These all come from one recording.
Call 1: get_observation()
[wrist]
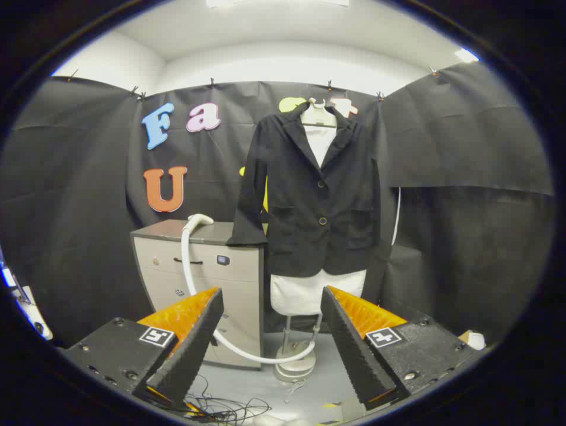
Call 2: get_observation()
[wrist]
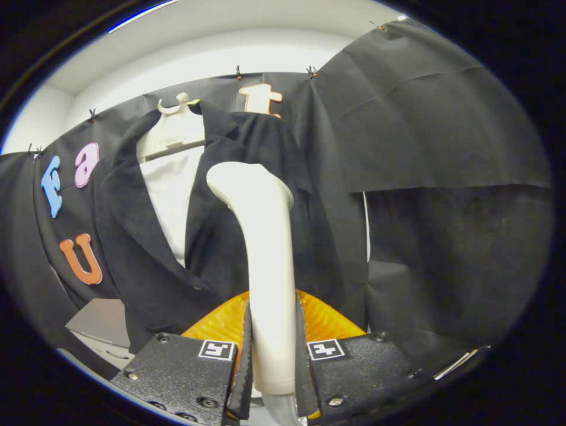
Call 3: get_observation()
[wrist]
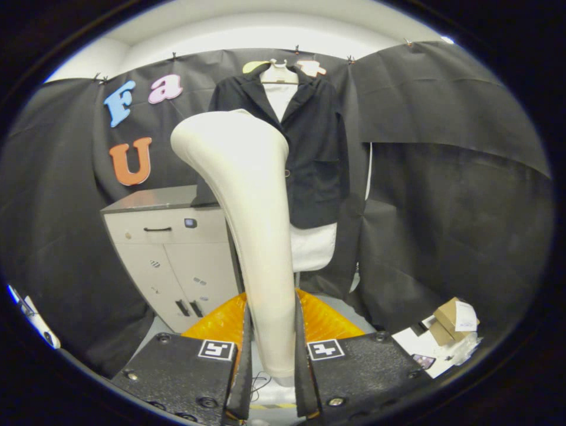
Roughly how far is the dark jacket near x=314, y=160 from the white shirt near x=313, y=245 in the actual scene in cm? Roughly 29.6 centimetres in a straight line.
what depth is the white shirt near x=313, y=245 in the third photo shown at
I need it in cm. That's 58.1 centimetres.
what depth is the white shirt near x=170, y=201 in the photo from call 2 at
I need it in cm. The depth is 22.1 centimetres.
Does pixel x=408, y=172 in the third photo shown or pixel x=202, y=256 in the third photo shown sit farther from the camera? Pixel x=408, y=172 in the third photo shown is the farther one.
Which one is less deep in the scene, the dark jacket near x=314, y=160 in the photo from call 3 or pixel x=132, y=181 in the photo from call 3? The dark jacket near x=314, y=160 in the photo from call 3, I think.
